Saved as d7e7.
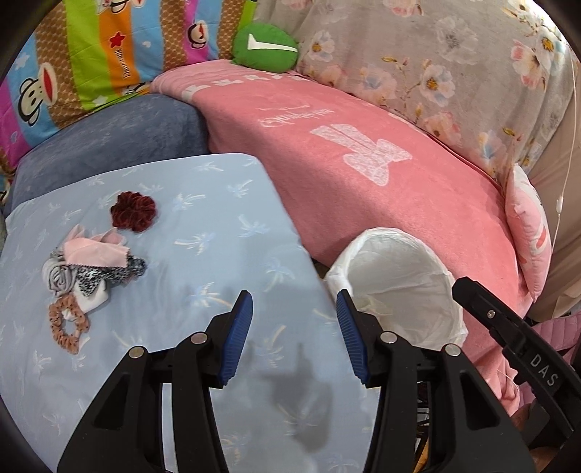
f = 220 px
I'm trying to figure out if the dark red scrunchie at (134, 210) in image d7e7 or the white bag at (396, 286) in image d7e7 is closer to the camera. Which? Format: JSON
{"value": "dark red scrunchie"}
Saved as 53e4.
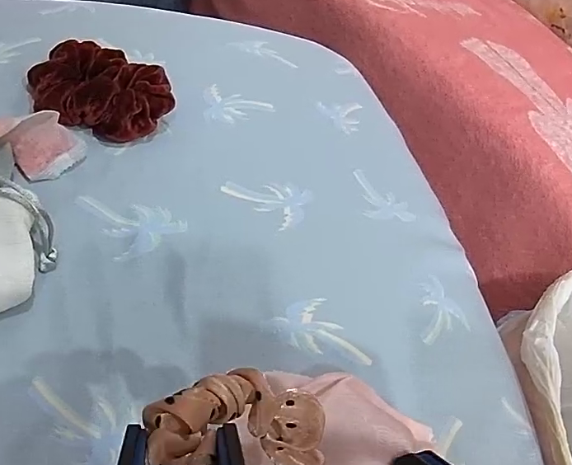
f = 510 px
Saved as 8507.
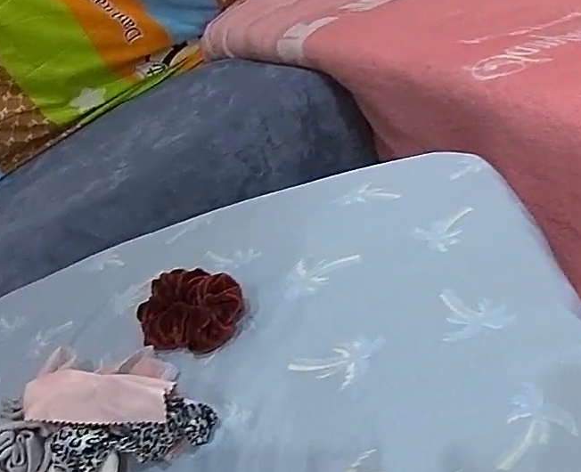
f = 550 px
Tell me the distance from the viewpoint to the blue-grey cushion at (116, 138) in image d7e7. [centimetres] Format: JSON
{"value_cm": 43.1}
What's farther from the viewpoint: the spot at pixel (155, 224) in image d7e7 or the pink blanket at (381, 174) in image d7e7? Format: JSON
{"value": "pink blanket at (381, 174) in image d7e7"}
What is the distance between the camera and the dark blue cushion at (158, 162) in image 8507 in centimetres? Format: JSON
{"value_cm": 72.9}
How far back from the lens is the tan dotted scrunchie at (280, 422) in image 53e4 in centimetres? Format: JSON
{"value_cm": 13.8}
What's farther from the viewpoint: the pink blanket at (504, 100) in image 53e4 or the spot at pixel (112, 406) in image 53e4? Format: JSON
{"value": "pink blanket at (504, 100) in image 53e4"}
